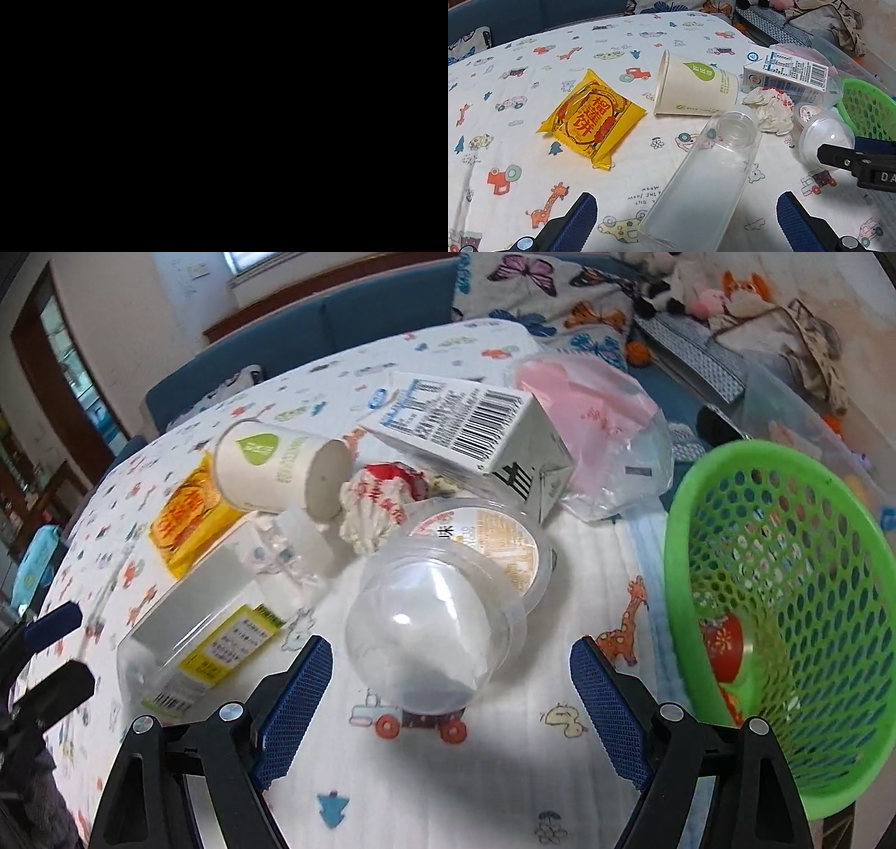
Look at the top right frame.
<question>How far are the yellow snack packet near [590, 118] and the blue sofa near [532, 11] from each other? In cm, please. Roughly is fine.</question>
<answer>111 centimeters</answer>
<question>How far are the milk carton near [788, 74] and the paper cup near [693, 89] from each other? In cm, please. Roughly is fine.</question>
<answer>12 centimeters</answer>
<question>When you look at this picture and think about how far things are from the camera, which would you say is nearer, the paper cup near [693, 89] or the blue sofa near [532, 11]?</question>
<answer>The paper cup</answer>
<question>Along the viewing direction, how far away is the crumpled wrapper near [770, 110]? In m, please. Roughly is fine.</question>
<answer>0.25 meters</answer>
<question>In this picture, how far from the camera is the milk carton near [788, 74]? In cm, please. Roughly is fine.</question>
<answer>26 centimeters</answer>
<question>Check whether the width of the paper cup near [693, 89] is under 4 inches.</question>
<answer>Yes</answer>
